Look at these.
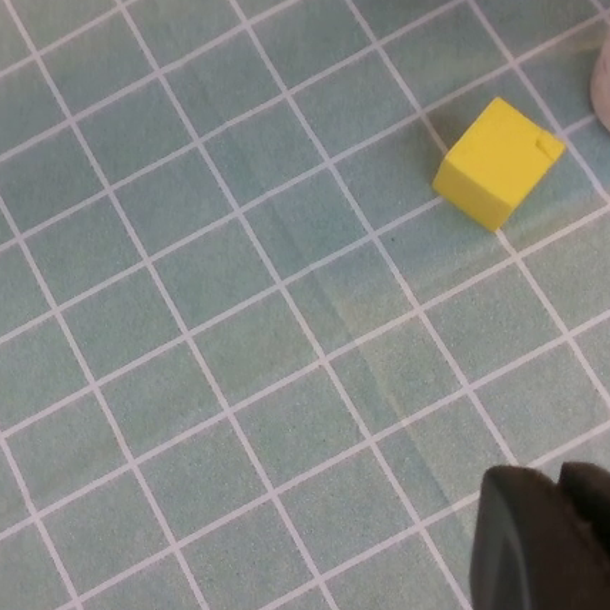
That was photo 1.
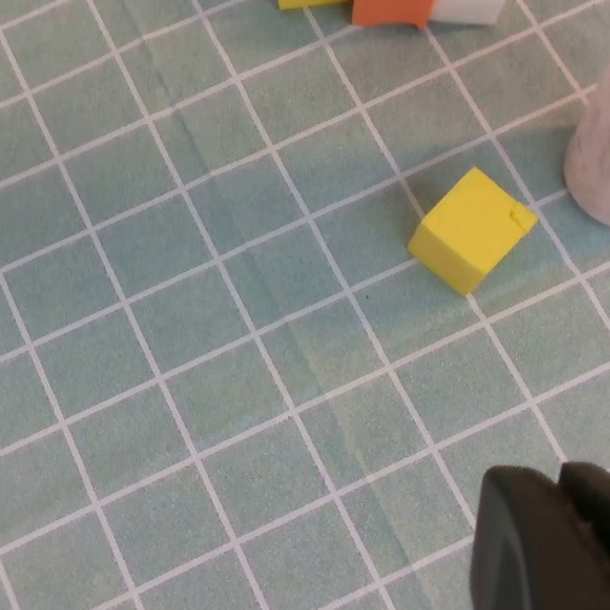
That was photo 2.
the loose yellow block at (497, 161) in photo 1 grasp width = 1.9 in.
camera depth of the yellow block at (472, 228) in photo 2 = 14.5 in.
